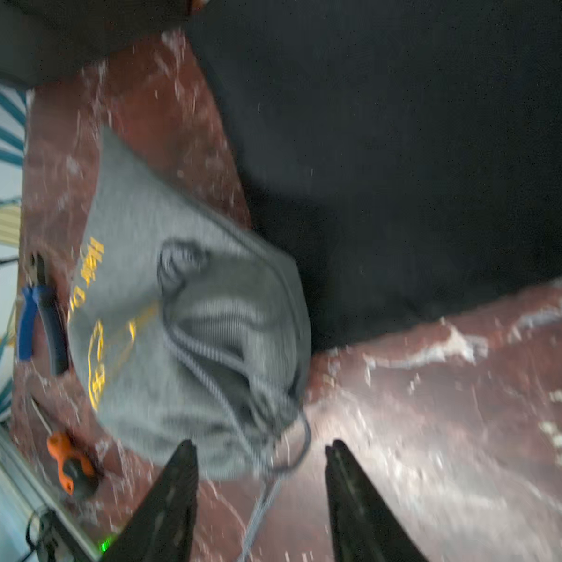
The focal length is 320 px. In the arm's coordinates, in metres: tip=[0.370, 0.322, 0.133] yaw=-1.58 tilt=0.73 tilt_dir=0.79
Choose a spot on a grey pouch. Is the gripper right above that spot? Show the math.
Grey pouch: at (190, 330)
Where the gripper would land: (364, 369)
Offset right in the picture ≈ -0.059 m
Offset up in the picture ≈ 0.027 m
Picture right, in the arm's axes = (cos(yaw), sin(yaw)) = (cos(-1.58), sin(-1.58)) = (-0.009, -1.000)
Picture up, in the arm's axes = (-sin(yaw), cos(yaw)) = (1.000, -0.009)
Move = offset right * picture right + offset up * picture up = -0.059 * (-0.009, -1.000) + 0.027 * (1.000, -0.009) = (0.028, 0.059) m
New position = tip + move = (0.370, 0.322) + (0.028, 0.059) = (0.398, 0.381) m
Distance to move = sqrt(0.028^2 + 0.059^2) = 0.065 m
Lined up (within 0.02 m)? 0.065 >= 0.02, so no
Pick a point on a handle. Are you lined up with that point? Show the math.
Handle: at (44, 297)
Where the gripper would land: (364, 369)
Offset right in the picture ≈ -0.395 m
Offset up in the picture ≈ 0.030 m
Picture right, in the arm's axes = (cos(yaw), sin(yaw)) = (cos(-1.58), sin(-1.58)) = (-0.009, -1.000)
Picture up, in the arm's axes = (-sin(yaw), cos(yaw)) = (1.000, -0.009)
Move = offset right * picture right + offset up * picture up = -0.395 * (-0.009, -1.000) + 0.030 * (1.000, -0.009) = (0.034, 0.395) m
New position = tip + move = (0.370, 0.322) + (0.034, 0.395) = (0.404, 0.717) m
Distance to move = sqrt(0.034^2 + 0.395^2) = 0.396 m
Lined up (within 0.02 m)? 0.396 >= 0.02, so no
